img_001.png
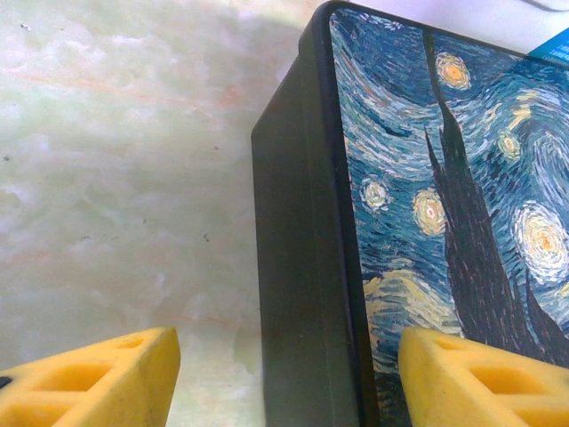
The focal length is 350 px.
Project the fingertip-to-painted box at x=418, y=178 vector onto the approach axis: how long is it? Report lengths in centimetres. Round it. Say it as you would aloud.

Four centimetres.

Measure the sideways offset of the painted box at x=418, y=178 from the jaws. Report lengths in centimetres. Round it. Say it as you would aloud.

Four centimetres right.

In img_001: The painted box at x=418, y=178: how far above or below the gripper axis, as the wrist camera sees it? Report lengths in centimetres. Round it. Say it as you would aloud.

Three centimetres up.

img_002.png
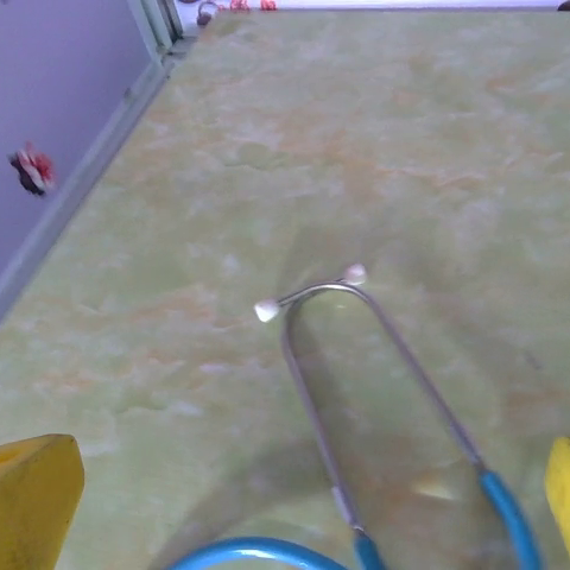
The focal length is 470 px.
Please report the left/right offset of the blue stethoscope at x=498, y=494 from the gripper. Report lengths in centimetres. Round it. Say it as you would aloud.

Seven centimetres right.

